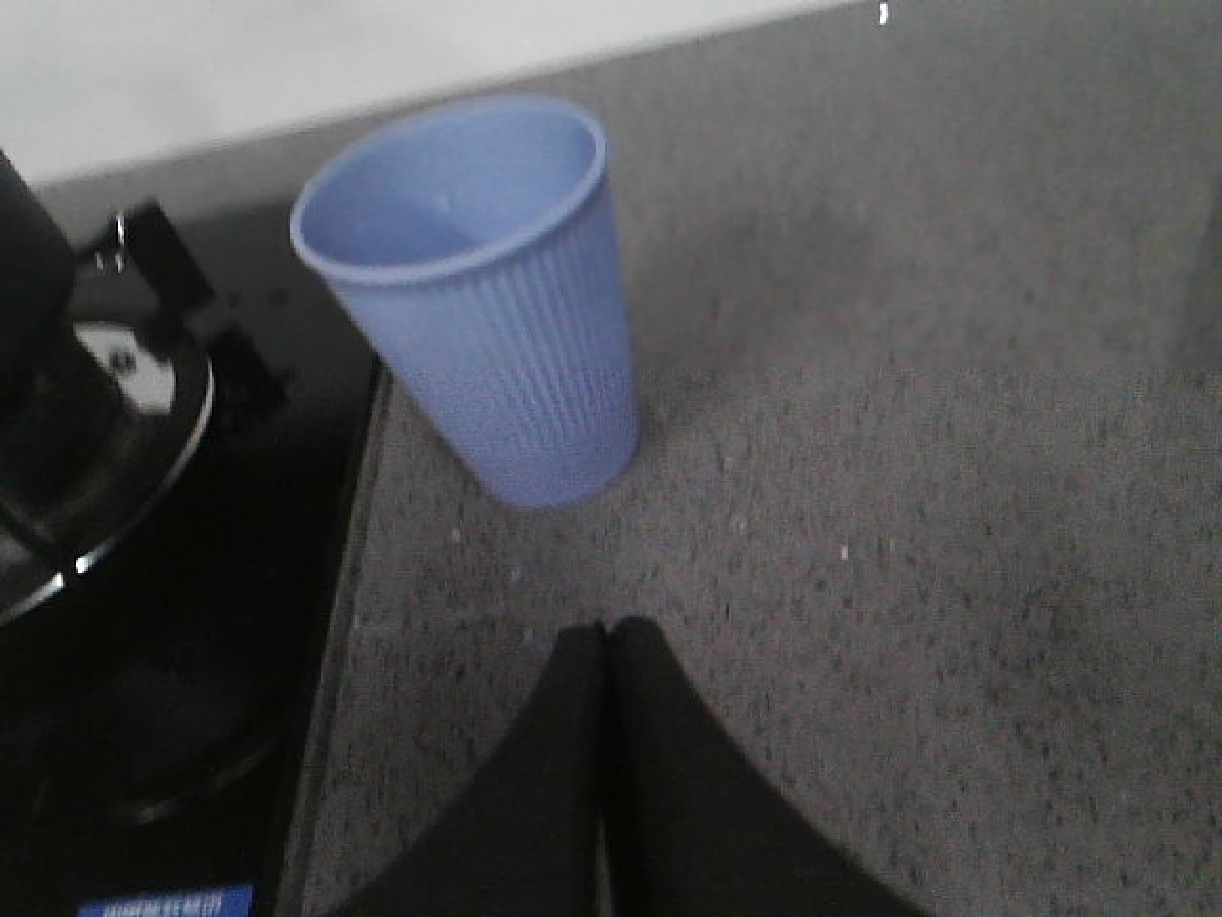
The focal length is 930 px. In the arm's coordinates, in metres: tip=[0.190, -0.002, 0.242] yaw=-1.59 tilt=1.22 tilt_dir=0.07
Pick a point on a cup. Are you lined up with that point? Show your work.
Cup: pixel (487, 291)
Going straight down, the gripper lands: below the picture
Gap right in the picture ≈ -0.029 m
Gap up in the picture ≈ 0.113 m
Picture right, in the arm's axes = (cos(yaw), sin(yaw)) = (cos(-1.59), sin(-1.59)) = (-0.019, -1.000)
Picture up, in the arm's axes = (-sin(yaw), cos(yaw)) = (1.000, -0.019)
Move = gap right × picture right + gap up × picture up = -0.029 × (-0.019, -1.000) + 0.113 × (1.000, -0.019) = (0.114, 0.027) m
New position = tip + move = (0.190, -0.002) + (0.114, 0.027) = (0.304, 0.025) m
Distance to move = √(0.114² + 0.027²) = 0.117 m
Lined up (within 0.02 m)? 0.117 ≥ 0.02, so no
